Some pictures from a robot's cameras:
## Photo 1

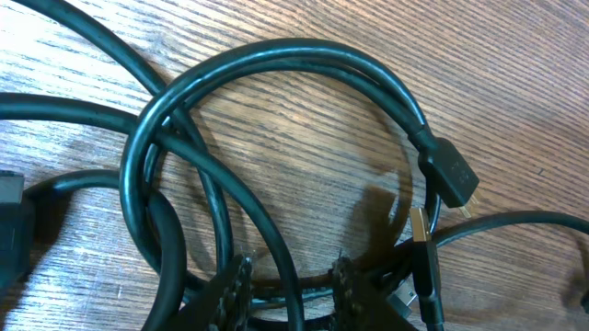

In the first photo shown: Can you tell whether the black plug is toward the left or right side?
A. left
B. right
A. left
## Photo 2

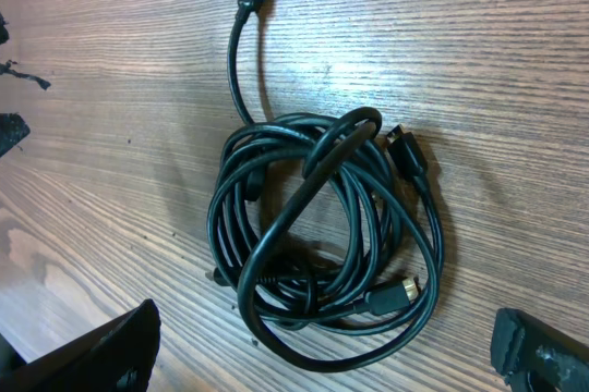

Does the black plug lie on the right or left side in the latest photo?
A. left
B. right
B. right
